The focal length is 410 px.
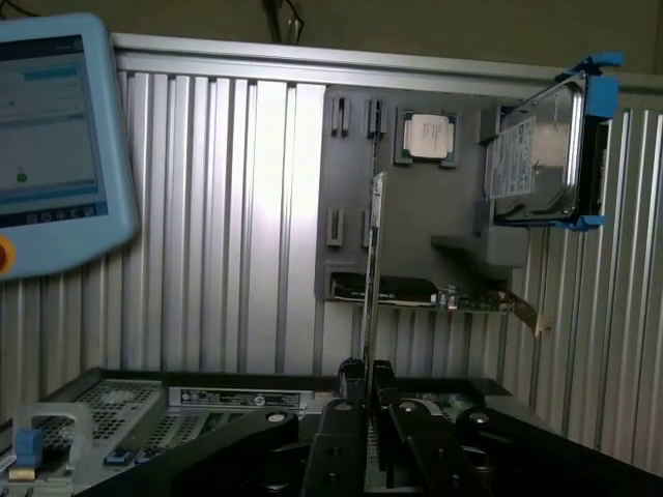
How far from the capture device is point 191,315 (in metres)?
0.410

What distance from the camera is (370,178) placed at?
0.406 m

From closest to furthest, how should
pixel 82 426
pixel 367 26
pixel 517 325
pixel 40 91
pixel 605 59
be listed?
pixel 605 59, pixel 82 426, pixel 40 91, pixel 517 325, pixel 367 26

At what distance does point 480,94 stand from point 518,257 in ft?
0.701

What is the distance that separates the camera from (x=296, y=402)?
1.315ft

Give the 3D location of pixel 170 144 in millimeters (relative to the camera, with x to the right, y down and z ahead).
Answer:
(-160, -108, 405)

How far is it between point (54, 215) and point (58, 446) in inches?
7.72

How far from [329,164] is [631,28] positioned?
143.3 cm

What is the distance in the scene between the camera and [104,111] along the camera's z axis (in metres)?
0.358

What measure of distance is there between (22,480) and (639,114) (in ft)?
2.045

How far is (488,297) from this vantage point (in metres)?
0.369

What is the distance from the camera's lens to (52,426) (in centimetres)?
30.6

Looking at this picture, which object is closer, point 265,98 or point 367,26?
point 265,98

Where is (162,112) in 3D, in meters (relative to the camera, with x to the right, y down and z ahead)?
(-0.166, -0.138, 0.398)

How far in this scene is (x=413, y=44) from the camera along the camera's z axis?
1236 mm

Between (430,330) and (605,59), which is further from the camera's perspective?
(430,330)

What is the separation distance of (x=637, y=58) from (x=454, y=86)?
4.238ft

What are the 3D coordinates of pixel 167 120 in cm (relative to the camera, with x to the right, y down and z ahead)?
(-16.2, -13.1, 40.2)

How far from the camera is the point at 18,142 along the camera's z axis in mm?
360

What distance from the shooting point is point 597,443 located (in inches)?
17.40

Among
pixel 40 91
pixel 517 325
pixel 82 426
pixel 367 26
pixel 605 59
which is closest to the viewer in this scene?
pixel 605 59

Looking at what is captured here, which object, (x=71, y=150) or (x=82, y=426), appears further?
(x=71, y=150)

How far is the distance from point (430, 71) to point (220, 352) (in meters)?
0.357
